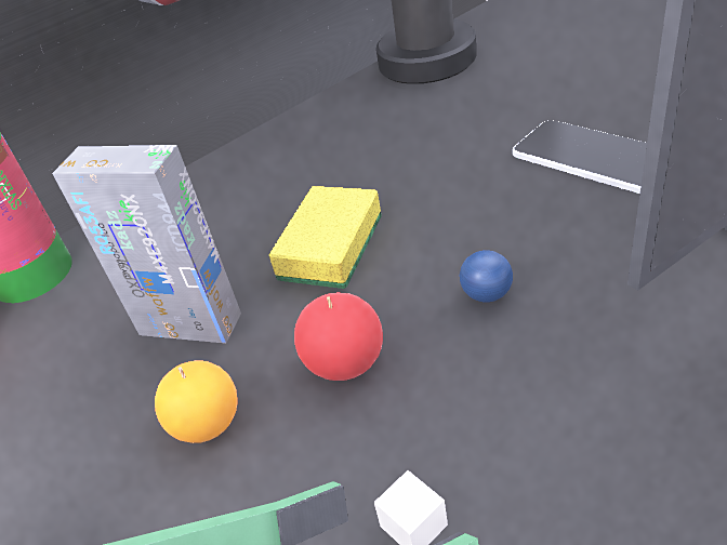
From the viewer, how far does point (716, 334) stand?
1.681ft

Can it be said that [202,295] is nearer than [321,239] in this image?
Yes

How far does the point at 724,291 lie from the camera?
1.780 ft

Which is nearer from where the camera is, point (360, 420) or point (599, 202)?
point (360, 420)

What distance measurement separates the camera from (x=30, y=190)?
0.644 m

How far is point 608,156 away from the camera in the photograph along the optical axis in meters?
0.685

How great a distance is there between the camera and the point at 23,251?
2.098ft

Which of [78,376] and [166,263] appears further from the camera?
[78,376]

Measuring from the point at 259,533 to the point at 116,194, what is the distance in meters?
0.325

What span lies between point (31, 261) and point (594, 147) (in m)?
0.579

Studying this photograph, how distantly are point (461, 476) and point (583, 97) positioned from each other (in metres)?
0.512

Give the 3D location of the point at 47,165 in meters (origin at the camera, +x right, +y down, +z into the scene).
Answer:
(-0.442, -0.149, 0.909)

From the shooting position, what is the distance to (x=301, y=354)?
506 millimetres

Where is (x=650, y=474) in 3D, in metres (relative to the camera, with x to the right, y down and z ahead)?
(0.180, 0.127, 0.438)

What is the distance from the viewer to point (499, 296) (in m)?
0.553

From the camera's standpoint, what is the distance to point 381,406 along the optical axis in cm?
50.7

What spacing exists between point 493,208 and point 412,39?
1.051ft
